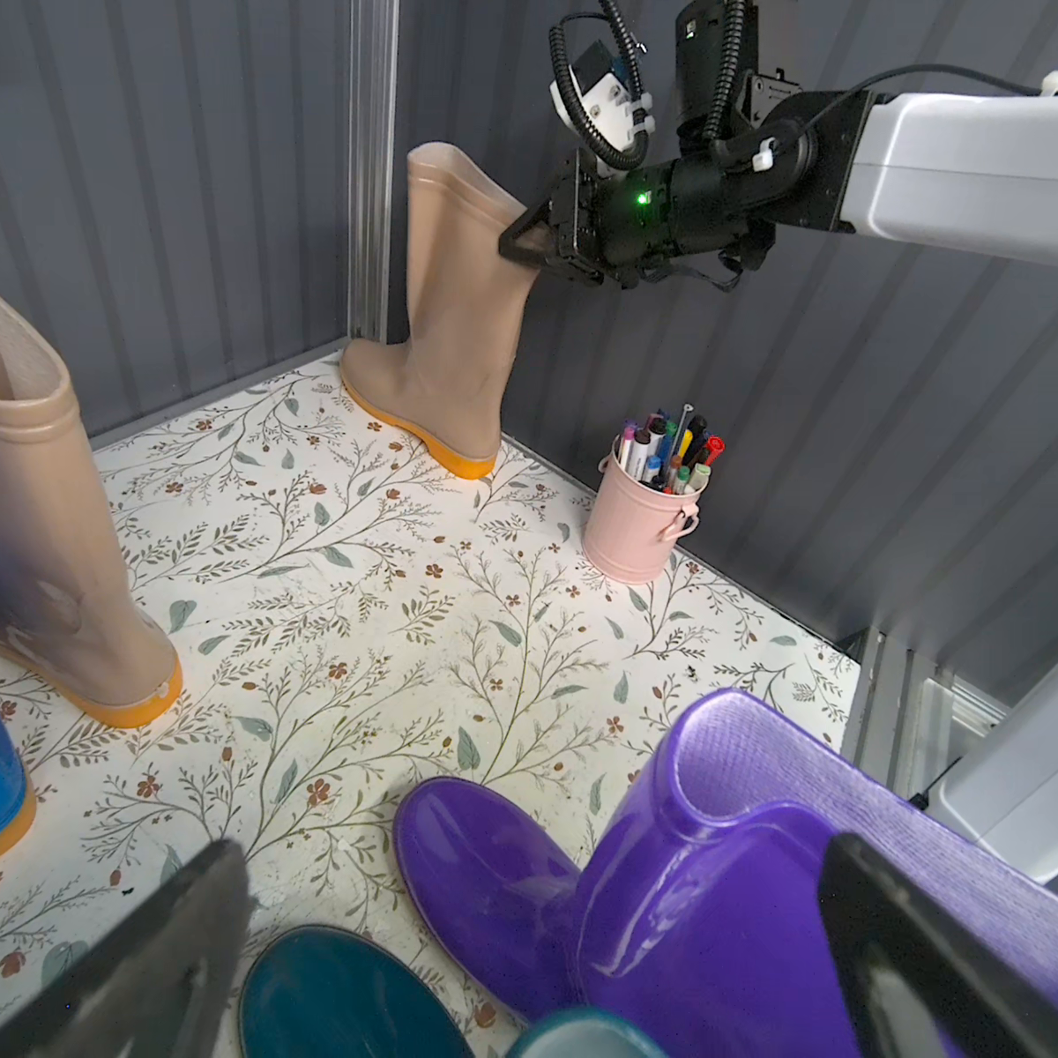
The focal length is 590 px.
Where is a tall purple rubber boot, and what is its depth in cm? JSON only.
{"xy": [680, 935], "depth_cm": 21.9}
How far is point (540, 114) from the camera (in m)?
0.577
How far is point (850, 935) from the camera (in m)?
0.086
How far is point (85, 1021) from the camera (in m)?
0.062
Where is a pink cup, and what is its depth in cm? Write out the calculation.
Location: (638, 519)
Edges: (593, 506), (675, 546)
Span in the image = sqrt((675 - 593)^2 + (546 - 506)^2) = 91 px
Actual span: about 8.6 cm
Distance from the camera = focal length * actual span / span in the image = 590 * 8.6 / 91 = 55.8 cm
